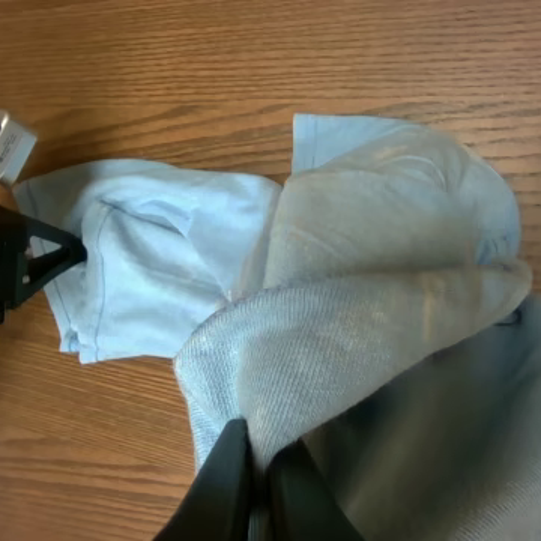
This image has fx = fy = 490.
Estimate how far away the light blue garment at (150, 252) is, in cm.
37.4
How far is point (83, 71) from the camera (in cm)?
39.2
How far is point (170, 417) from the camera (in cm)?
38.4
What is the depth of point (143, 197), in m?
0.369
